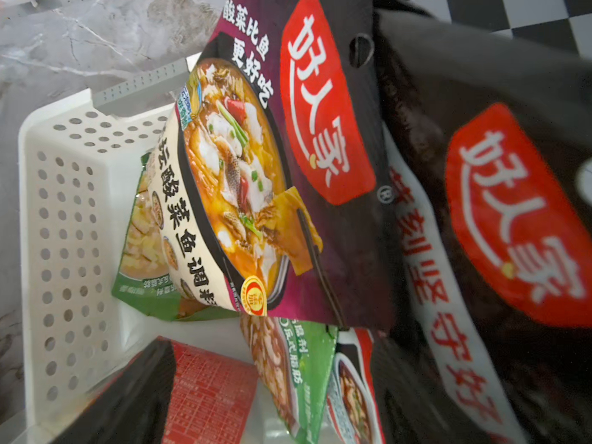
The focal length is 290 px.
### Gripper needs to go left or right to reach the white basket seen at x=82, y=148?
left

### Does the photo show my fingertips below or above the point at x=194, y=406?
above

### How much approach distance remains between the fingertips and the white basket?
19 centimetres

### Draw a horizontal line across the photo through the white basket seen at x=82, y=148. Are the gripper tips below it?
yes

